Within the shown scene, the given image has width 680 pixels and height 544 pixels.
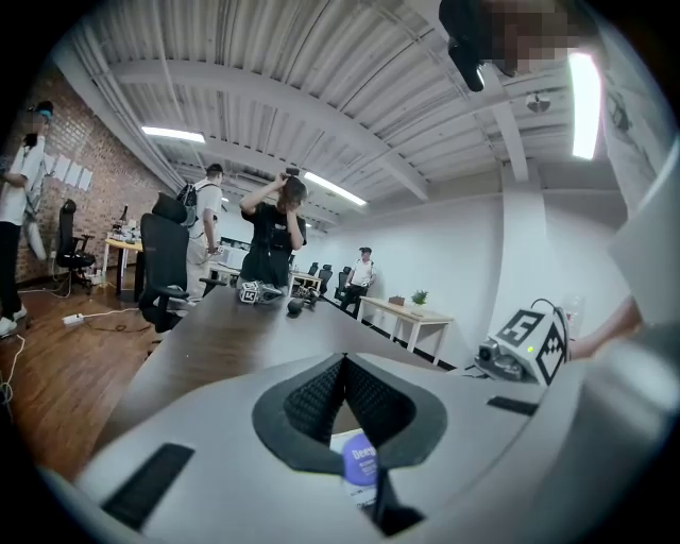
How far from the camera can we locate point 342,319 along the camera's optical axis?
0.88 meters

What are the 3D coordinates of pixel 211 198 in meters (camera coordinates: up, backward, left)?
(0.712, -1.199, 1.232)

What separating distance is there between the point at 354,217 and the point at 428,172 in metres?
2.46

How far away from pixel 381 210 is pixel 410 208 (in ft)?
2.61

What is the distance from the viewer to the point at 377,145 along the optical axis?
182.0 cm

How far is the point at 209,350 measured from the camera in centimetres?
28.6

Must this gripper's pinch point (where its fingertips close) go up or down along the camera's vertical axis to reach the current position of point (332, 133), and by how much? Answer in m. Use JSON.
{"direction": "up", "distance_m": 1.764}

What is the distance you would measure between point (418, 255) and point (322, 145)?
247.4 centimetres

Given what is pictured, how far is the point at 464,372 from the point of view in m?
0.17

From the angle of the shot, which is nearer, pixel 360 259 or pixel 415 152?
pixel 415 152

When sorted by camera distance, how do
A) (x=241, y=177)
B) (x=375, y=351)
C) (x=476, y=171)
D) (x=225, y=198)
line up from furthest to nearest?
1. (x=225, y=198)
2. (x=241, y=177)
3. (x=476, y=171)
4. (x=375, y=351)

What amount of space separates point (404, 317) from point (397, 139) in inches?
91.70

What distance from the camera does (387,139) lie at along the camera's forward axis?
1799mm

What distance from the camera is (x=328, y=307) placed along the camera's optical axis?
1077 mm

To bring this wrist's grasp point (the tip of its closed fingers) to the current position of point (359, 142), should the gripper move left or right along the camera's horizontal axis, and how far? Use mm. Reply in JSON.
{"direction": "right", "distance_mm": 217}

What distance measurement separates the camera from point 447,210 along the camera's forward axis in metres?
2.24

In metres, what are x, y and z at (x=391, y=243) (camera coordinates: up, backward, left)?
(0.599, -3.184, -1.017)

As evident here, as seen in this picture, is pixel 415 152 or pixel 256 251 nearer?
pixel 256 251

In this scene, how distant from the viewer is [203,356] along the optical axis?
10.11 inches

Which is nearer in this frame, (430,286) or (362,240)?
(430,286)

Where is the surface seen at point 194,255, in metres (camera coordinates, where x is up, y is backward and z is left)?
(0.169, -1.229, 1.418)

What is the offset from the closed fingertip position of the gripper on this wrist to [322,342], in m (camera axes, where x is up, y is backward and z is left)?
(-0.184, -0.409, 0.074)

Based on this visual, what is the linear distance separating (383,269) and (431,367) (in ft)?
9.53

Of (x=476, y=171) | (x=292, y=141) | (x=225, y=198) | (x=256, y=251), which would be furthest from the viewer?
(x=225, y=198)

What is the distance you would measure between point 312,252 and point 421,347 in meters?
4.54

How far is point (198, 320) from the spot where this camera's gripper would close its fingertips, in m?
0.54

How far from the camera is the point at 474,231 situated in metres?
1.88
